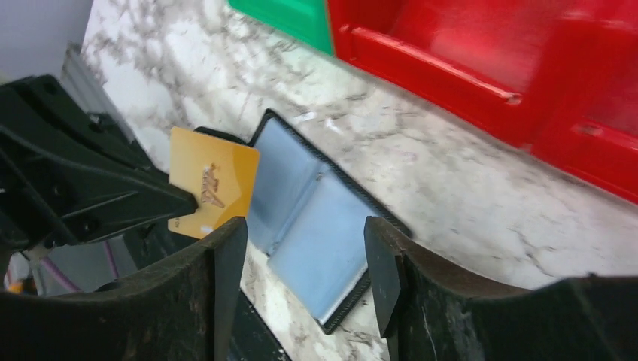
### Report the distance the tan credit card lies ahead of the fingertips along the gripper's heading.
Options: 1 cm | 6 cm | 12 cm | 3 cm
6 cm

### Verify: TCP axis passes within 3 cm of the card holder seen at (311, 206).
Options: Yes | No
No

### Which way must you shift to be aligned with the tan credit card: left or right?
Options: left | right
left

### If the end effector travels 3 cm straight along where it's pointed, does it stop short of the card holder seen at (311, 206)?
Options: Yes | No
Yes

